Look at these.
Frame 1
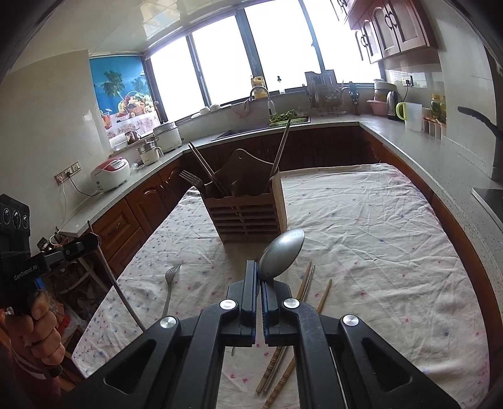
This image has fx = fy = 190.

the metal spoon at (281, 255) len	0.036 m
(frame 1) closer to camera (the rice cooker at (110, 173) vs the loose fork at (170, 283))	the loose fork
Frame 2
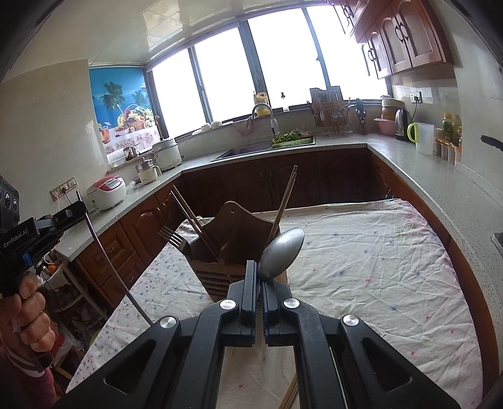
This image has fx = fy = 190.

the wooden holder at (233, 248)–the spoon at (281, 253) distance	0.209 m
